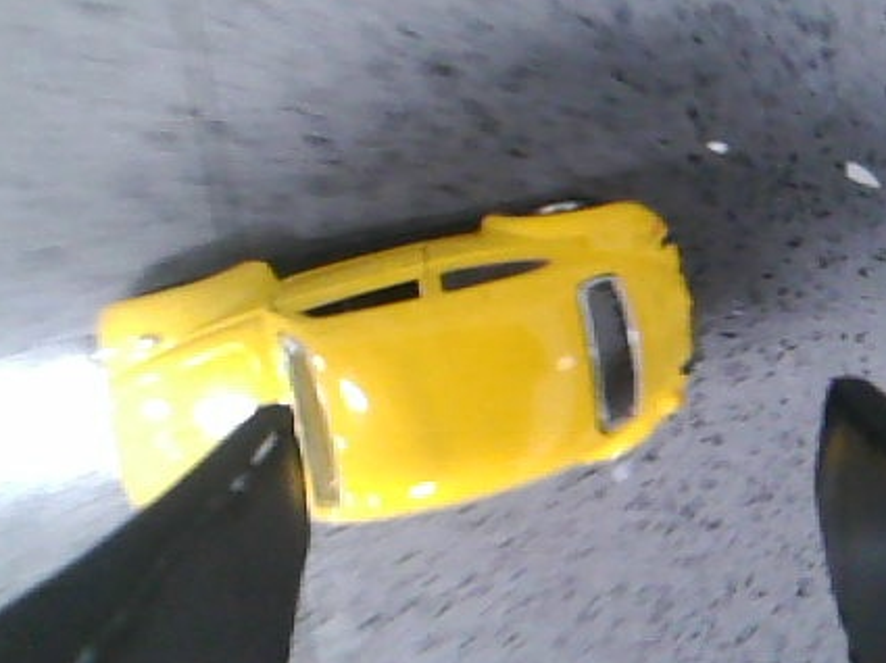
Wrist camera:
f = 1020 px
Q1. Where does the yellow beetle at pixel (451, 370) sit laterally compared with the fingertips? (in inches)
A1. For the yellow beetle at pixel (451, 370): 0.8 inches to the left.

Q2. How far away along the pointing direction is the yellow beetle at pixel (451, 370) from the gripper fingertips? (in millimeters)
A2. 40 millimeters.

